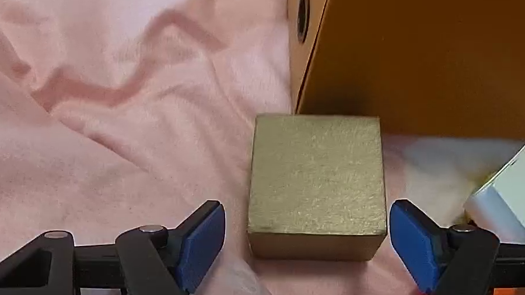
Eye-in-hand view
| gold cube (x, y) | (318, 183) |
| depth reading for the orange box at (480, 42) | 18.6 cm |
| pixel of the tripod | can't see any tripod |
